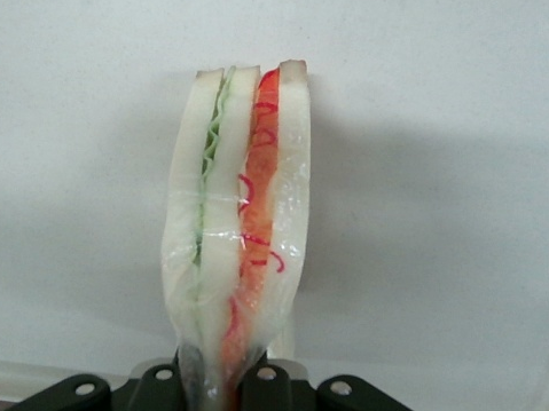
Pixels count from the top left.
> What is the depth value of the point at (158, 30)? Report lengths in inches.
7.8 inches or so.
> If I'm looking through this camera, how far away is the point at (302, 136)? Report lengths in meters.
0.165 meters, roughly.
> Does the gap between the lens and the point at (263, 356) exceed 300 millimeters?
no
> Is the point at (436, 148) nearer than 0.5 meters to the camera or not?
yes
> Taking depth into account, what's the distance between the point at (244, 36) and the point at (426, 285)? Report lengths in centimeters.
16.1 centimeters
